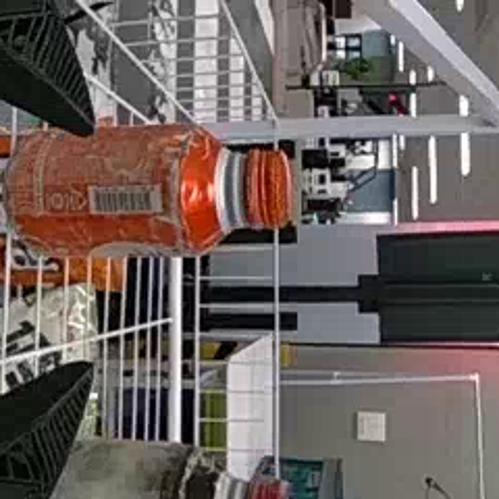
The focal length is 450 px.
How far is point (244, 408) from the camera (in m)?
1.195
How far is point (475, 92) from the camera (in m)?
0.319
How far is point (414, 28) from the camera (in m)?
0.237
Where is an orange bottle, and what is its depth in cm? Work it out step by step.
Position in the image: (138, 190)
Edge pixels: (6, 194), (289, 187)
Apparent size = √((289 − 6)² + (194 − 187)²) = 283 px
Physical size ≈ 13.1 cm
Distance = focal length × physical size ÷ apparent size = 450 × 13.1 ÷ 283 = 20.8 cm
